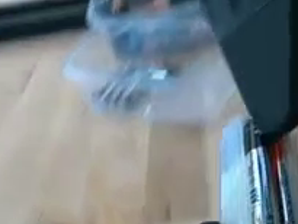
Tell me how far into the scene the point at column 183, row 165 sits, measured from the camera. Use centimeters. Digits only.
34.3
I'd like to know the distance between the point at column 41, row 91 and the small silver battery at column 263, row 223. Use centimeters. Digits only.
41.0
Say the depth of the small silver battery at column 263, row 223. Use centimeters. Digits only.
8.8
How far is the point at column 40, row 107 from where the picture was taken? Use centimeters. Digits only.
45.3
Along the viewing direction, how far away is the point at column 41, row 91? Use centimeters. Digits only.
47.7
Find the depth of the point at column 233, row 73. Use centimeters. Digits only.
12.4
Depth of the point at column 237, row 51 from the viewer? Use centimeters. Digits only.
12.6
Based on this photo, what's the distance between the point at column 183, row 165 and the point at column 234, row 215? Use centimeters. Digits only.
24.8
